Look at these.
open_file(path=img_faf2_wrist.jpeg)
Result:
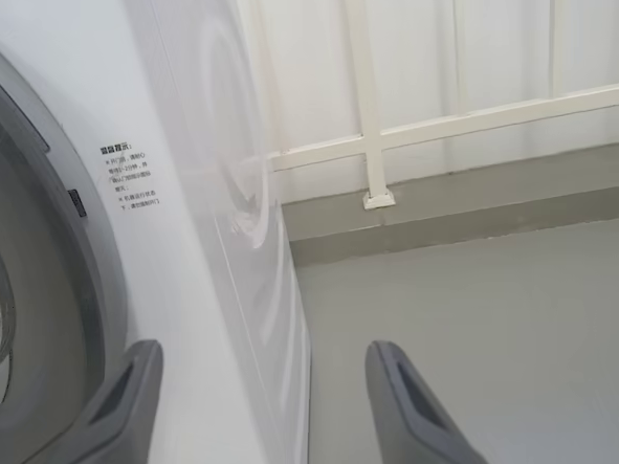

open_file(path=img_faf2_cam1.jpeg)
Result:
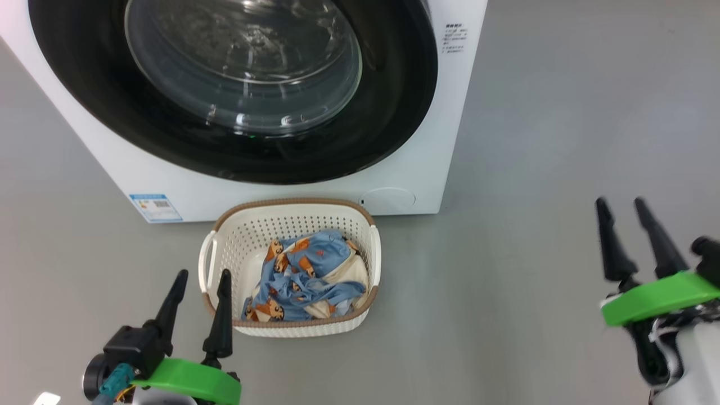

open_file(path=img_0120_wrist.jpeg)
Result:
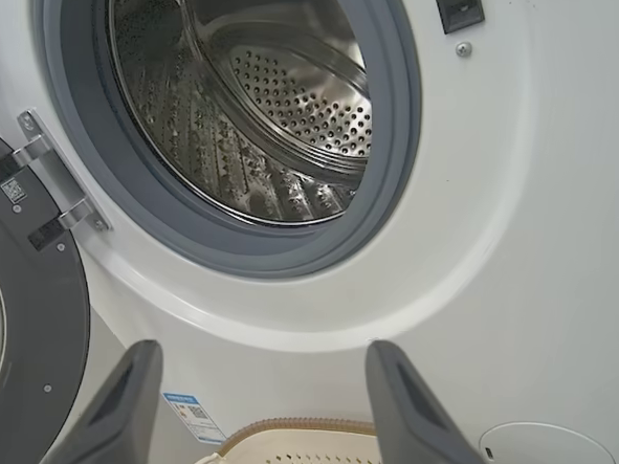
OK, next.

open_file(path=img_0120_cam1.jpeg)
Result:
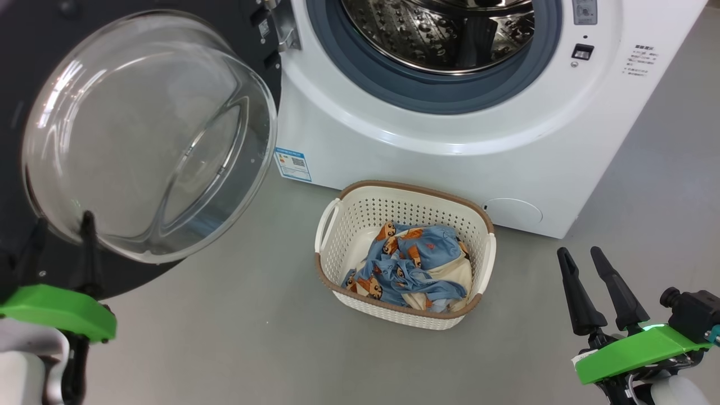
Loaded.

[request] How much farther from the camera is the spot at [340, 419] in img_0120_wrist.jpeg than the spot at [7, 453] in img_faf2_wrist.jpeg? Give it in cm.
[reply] 9.6 centimeters
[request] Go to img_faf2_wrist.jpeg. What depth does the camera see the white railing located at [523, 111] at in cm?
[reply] Approximately 104.5 centimeters
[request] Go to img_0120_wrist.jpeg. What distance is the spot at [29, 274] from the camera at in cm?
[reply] Approximately 41.9 centimeters
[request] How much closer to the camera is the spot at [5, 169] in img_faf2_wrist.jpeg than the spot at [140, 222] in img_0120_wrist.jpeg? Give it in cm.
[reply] 18.3 centimeters
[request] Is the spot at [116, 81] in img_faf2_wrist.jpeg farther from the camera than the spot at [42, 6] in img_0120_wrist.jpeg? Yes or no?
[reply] No
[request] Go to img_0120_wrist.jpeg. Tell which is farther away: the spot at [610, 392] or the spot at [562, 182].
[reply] The spot at [610, 392]
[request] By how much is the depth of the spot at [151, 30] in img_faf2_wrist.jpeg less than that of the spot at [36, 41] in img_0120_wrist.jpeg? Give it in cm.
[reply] 5.6 centimeters
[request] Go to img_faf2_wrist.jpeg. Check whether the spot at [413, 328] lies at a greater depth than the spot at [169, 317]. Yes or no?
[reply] Yes
